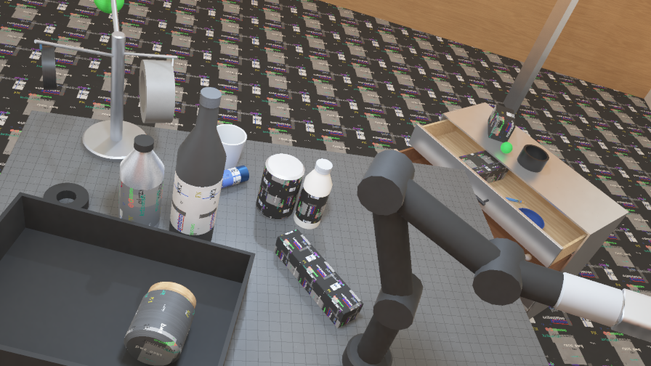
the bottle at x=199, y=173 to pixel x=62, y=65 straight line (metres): 1.99
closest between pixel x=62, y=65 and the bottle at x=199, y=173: bottle at x=199, y=173
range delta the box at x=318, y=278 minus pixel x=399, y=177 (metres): 0.29
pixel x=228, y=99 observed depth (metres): 2.67
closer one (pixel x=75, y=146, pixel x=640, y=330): pixel x=640, y=330
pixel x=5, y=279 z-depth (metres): 0.86
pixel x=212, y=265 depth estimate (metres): 0.95
